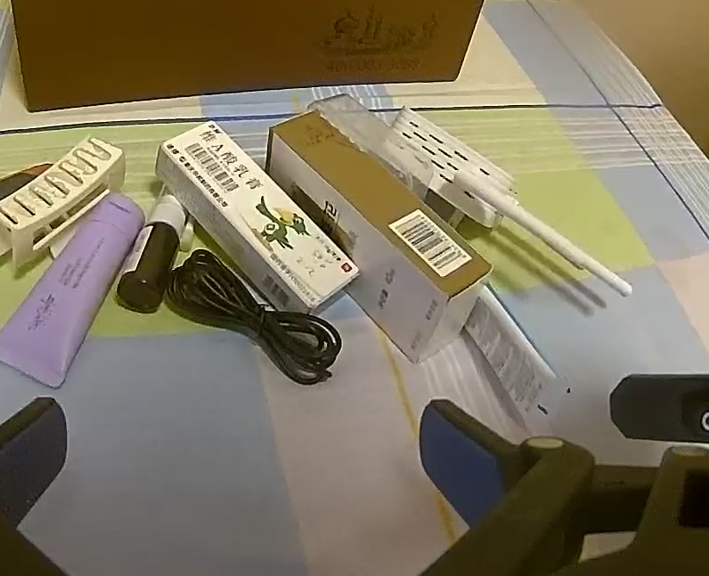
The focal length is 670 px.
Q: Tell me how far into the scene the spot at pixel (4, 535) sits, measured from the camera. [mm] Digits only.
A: 67
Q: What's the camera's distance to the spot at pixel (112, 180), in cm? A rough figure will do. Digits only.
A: 36
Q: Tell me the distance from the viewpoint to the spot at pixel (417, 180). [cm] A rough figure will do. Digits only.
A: 38
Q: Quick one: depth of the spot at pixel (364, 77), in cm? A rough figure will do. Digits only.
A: 50
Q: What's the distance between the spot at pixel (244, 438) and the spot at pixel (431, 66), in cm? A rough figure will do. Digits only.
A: 34
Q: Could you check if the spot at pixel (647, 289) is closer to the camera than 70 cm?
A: Yes.
